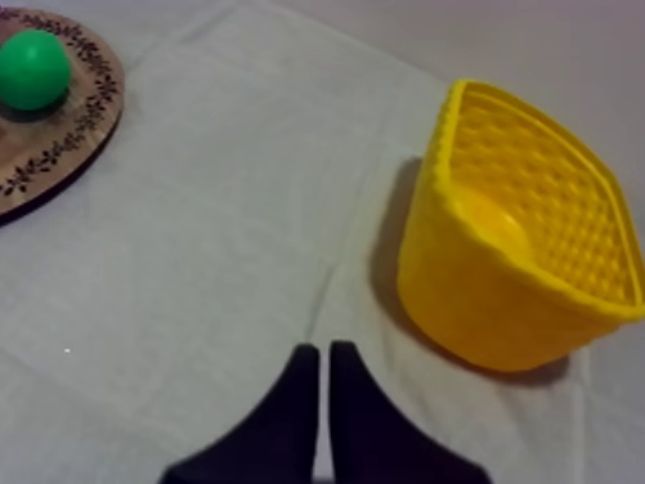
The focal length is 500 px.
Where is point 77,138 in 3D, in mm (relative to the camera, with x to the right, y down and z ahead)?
(-178, -75, 326)

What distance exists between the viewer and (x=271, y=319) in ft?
0.983

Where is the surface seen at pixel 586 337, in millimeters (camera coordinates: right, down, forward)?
(162, 59, 274)

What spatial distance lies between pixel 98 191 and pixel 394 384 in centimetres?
23.4

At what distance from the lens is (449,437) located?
0.284 meters

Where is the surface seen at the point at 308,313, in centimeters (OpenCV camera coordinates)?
(-0.9, 4.5, 31.3)

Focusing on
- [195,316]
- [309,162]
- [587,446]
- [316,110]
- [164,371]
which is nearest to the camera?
[164,371]

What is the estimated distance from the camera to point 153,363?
10.02 inches

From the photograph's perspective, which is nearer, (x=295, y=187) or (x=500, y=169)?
(x=295, y=187)

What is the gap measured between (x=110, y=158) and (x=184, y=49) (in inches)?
7.40

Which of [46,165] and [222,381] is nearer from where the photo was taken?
[222,381]

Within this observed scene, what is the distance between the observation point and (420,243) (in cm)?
29.3

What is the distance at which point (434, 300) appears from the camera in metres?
0.298

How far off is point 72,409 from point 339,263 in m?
0.202

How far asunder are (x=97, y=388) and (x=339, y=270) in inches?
7.08

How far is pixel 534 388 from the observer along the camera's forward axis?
0.333m

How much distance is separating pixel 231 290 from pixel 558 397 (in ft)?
0.823

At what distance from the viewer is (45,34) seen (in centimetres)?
31.2

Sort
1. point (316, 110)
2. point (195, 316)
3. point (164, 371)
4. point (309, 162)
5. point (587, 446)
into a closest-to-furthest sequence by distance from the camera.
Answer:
point (164, 371) → point (195, 316) → point (587, 446) → point (309, 162) → point (316, 110)

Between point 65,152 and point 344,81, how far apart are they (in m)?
0.311

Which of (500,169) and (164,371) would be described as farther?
(500,169)

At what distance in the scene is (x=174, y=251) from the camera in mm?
309

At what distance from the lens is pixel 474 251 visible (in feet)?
0.828
